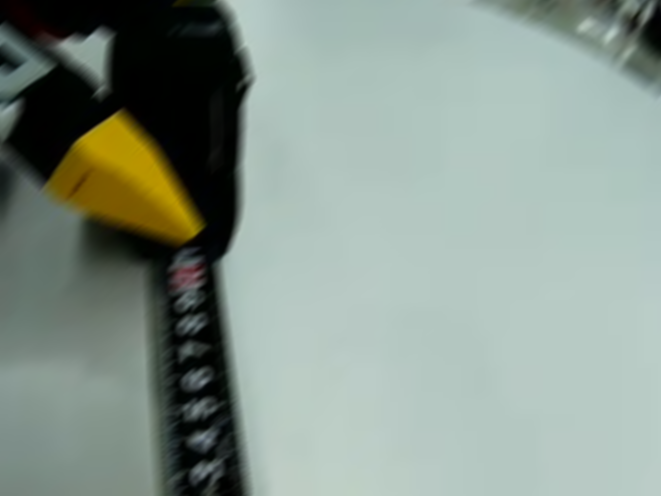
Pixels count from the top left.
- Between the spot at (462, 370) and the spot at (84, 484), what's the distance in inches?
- Just about 5.5in.
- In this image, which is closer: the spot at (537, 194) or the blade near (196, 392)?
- The blade near (196, 392) is nearer the lens.
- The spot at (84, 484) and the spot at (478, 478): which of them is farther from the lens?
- I'd go with the spot at (478, 478).
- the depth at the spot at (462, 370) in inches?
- Somewhere near 6.2in.
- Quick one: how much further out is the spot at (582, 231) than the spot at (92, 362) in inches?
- Estimated 4.0in.
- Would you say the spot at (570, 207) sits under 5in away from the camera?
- no
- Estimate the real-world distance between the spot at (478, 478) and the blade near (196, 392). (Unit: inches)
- Best guess: 4.1in.
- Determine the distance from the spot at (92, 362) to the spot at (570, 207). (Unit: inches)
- approx 10.3in
